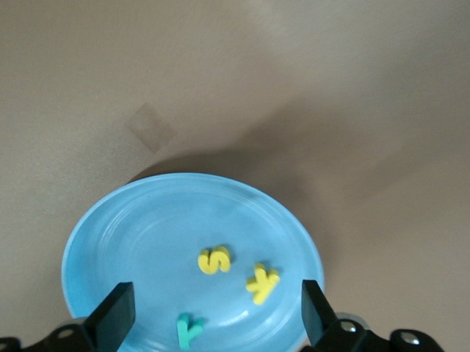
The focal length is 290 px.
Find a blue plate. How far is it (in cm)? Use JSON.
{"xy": [146, 226], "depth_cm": 21.6}
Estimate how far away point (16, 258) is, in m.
0.233
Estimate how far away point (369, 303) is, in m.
0.248
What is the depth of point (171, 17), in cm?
17.5
